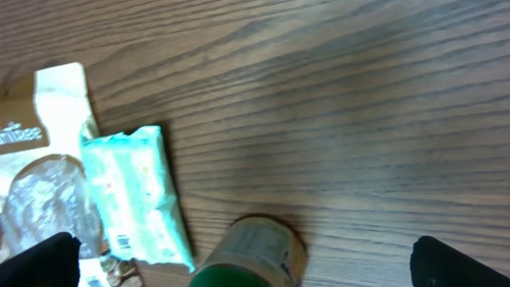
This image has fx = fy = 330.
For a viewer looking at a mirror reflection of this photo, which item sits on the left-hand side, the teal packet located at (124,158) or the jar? the jar
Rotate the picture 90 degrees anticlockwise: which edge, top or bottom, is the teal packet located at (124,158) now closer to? bottom
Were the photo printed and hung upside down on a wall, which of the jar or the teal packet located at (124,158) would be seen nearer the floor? the teal packet
